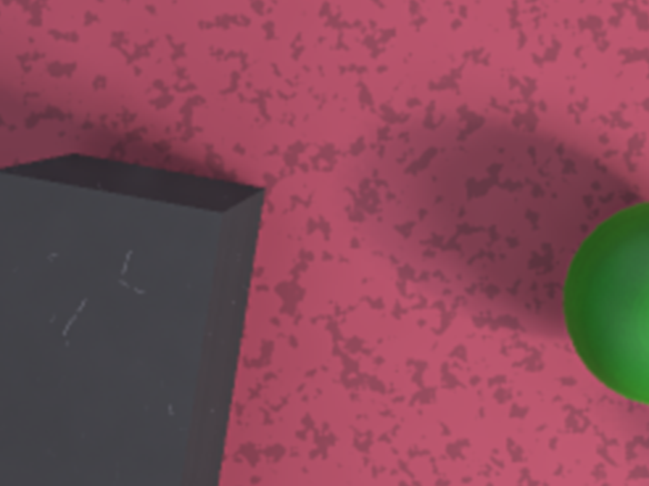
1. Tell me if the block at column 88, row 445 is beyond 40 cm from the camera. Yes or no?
no
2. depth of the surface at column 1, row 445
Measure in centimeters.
The camera is 20.7 cm from the surface at column 1, row 445.
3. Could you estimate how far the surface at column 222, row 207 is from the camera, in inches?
I'd estimate 7.9 in.
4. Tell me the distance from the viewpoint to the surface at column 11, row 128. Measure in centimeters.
Estimated at 24.2 cm.
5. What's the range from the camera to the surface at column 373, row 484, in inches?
It's roughly 9.6 in from the lens.
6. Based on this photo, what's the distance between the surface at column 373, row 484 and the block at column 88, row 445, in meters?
That's roughly 0.068 m.
